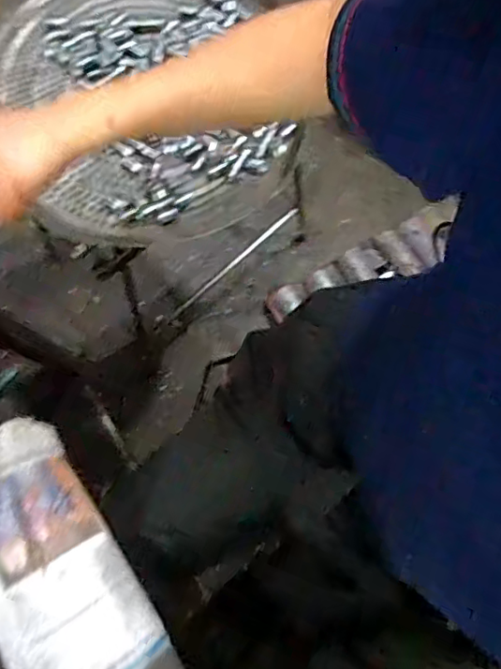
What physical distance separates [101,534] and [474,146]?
0.439 metres

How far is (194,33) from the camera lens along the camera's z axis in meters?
0.677

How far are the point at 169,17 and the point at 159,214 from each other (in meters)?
0.267

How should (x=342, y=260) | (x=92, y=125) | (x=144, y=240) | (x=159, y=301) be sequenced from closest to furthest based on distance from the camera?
(x=92, y=125)
(x=144, y=240)
(x=342, y=260)
(x=159, y=301)

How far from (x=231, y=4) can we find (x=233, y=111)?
1.299 ft

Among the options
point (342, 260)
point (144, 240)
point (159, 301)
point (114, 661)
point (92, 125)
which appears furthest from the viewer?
point (159, 301)

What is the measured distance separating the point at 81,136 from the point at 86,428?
677mm

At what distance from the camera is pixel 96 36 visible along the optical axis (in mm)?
661

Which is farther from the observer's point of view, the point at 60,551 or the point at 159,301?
the point at 159,301

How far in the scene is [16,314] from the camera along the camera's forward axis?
1.318 metres

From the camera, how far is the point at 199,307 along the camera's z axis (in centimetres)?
130.3

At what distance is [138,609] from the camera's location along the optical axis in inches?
20.25

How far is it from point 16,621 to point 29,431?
6.07 inches

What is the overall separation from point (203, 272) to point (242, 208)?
1.978 feet

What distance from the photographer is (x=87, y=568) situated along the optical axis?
496 mm

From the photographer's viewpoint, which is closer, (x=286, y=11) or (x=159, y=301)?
(x=286, y=11)

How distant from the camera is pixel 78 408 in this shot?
974 mm

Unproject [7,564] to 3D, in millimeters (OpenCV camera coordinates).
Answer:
(-201, 188, 479)

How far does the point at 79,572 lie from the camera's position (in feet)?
1.611

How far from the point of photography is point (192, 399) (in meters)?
1.298

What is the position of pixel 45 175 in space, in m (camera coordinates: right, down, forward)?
(-0.144, -0.112, 0.390)

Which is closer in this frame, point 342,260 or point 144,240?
point 144,240

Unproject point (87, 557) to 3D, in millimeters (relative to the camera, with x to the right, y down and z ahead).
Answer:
(-141, 189, 501)
